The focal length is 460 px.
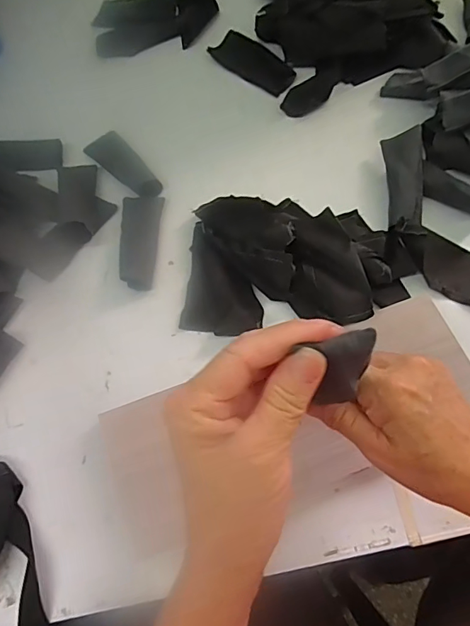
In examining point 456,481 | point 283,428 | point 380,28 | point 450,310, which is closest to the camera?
point 283,428

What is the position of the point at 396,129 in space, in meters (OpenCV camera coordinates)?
(0.182, -0.207, 0.521)

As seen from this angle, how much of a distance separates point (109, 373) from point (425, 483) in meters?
0.283

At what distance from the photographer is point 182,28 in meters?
0.605

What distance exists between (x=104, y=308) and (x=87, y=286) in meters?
0.031

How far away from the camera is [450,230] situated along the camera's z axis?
0.458 metres

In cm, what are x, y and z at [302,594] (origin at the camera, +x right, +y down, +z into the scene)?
(6.7, 28.0, 46.0)

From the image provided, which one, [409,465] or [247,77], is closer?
[409,465]

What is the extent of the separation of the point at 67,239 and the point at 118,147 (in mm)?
129

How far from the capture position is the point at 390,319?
0.422m

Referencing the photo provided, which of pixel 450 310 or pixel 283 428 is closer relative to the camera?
pixel 283 428

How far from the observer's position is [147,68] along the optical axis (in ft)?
1.965

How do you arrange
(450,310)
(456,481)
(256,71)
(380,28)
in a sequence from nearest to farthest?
(456,481), (450,310), (380,28), (256,71)

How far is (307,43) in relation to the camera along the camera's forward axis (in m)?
0.538

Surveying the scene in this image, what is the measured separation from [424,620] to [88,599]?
1.144 feet

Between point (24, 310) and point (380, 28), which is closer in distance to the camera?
point (24, 310)

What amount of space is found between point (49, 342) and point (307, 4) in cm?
46.9

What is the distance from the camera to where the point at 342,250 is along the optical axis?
1.367ft

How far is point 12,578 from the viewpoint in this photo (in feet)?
1.193

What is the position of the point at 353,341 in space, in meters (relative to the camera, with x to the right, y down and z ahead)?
(0.053, 0.012, 0.206)

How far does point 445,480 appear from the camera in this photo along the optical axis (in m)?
0.248

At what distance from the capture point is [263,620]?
446 mm

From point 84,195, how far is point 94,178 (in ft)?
0.088
